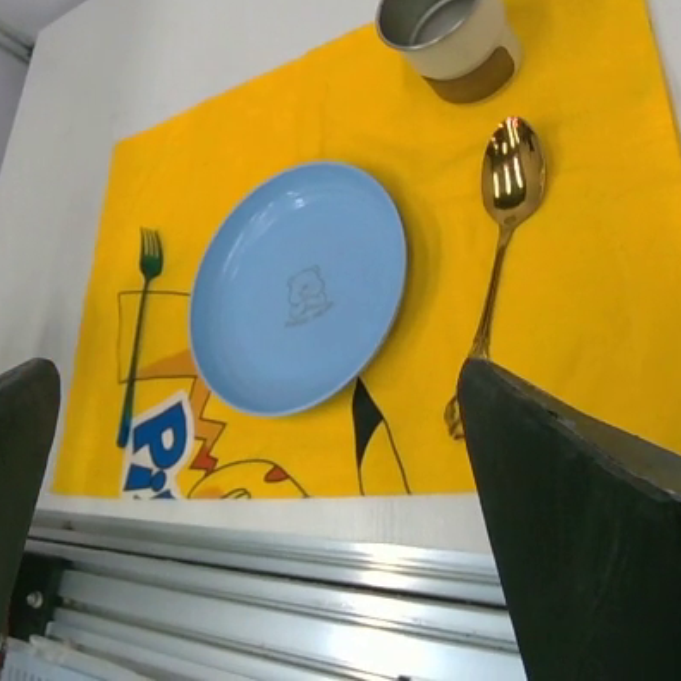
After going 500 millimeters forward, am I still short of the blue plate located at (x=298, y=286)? no
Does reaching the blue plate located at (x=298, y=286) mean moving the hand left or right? right
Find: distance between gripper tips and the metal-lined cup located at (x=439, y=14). 16.0 inches
